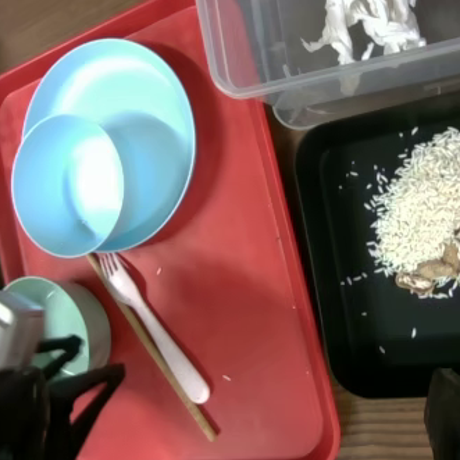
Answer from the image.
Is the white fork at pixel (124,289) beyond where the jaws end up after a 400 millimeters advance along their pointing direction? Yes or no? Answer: No.
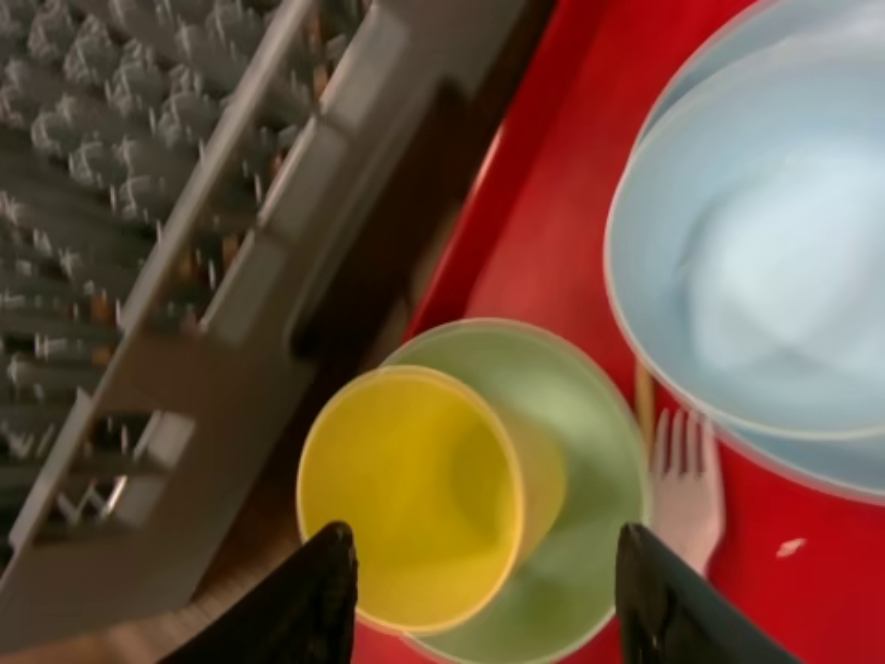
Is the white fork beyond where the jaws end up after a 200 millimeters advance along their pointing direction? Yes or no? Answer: No.
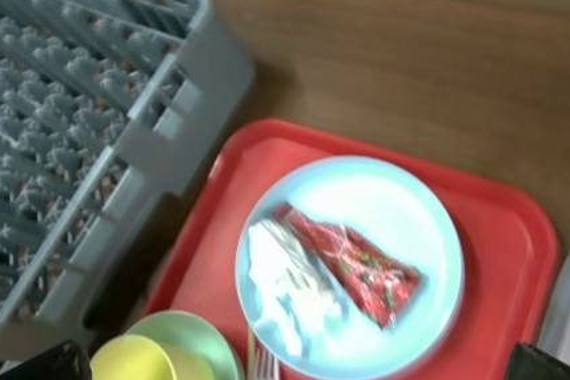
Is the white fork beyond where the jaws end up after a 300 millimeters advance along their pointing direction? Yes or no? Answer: No.
